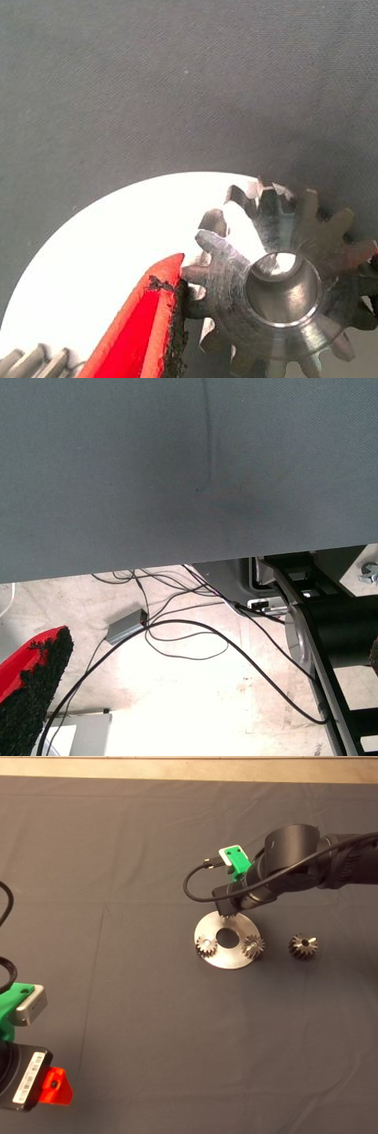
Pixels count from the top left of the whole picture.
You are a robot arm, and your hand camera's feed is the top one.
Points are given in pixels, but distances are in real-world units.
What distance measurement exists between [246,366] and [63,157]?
0.092 m

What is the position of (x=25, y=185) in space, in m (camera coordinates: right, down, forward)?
(-0.054, -0.001, 0.149)

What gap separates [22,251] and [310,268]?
0.106 meters

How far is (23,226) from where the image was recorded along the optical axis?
15.1 centimetres

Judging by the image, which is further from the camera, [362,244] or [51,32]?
[51,32]

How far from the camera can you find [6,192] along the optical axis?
5.90 inches

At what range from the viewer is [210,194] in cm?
13.6

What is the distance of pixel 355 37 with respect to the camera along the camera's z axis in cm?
13.3

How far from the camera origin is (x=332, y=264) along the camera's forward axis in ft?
0.266

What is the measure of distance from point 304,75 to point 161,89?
4.8cm

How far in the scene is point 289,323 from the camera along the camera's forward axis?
0.082 m

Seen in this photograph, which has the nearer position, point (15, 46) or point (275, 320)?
point (275, 320)

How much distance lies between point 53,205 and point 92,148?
23mm

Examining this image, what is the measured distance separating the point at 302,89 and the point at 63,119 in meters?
0.080

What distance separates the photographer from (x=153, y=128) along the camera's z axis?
14.1 centimetres

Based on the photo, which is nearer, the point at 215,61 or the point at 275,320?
the point at 275,320

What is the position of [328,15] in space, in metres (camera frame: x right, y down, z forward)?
(0.047, -0.059, 0.133)

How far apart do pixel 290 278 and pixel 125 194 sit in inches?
2.80

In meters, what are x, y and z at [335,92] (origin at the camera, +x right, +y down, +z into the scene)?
(0.049, -0.032, 0.135)

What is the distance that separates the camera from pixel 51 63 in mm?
142

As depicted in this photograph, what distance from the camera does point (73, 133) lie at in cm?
14.4
